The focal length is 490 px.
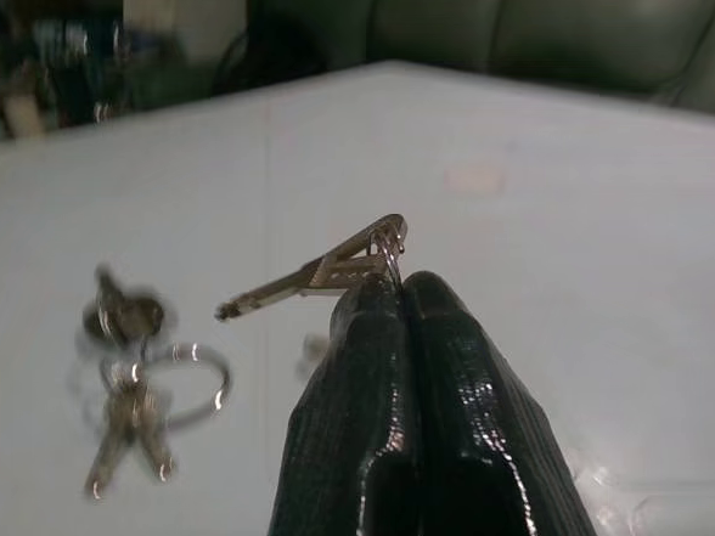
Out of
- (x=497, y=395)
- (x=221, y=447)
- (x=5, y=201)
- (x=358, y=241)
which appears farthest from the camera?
(x=5, y=201)

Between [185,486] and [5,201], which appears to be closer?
[185,486]

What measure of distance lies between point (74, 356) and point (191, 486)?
3.49 inches

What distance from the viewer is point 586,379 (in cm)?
19.6

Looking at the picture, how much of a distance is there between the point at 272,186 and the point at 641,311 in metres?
0.26

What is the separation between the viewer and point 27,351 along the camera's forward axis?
0.680 feet

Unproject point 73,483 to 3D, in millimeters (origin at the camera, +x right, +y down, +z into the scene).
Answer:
(-89, 67, 154)

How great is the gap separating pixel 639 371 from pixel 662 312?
0.05 meters

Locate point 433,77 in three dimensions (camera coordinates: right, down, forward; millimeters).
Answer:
(122, -307, 785)

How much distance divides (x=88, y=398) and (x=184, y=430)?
44mm

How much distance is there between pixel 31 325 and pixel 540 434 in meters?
0.23

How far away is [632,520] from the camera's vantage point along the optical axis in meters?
0.14

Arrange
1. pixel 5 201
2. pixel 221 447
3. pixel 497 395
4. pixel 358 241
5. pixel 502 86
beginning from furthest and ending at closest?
pixel 502 86, pixel 5 201, pixel 221 447, pixel 358 241, pixel 497 395

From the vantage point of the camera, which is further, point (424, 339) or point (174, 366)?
point (174, 366)

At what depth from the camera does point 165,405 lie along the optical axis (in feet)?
0.59

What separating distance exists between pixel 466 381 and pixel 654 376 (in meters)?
0.17

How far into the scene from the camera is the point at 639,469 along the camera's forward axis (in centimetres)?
16.0

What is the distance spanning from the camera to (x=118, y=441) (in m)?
0.17

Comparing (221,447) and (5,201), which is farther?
(5,201)

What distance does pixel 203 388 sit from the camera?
0.19m

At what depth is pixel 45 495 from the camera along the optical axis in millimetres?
151

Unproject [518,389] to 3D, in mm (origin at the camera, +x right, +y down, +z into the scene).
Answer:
(22, 17, 66)

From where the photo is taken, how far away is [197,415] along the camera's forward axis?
17.7 centimetres
